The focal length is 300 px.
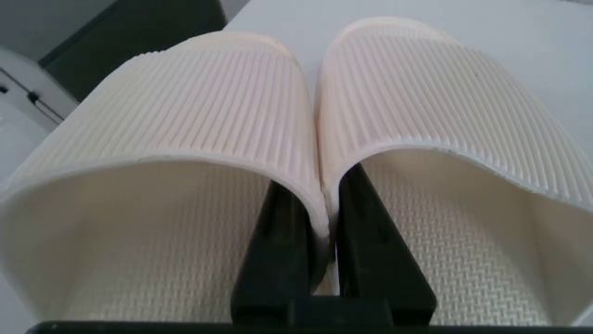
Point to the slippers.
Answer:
(296, 139)

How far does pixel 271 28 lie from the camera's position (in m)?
0.403

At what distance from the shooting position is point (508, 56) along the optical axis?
0.292 m

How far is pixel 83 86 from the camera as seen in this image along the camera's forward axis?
434mm
